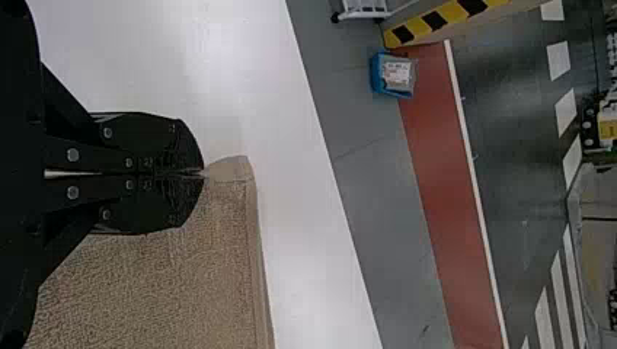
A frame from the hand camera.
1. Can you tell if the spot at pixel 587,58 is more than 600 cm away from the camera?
Yes.
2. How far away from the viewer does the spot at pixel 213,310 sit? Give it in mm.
251
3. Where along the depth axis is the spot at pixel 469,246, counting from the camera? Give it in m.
2.533
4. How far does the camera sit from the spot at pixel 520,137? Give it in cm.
369.4
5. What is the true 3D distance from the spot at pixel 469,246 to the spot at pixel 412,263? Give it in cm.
87.7
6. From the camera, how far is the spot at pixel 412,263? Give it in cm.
194.9
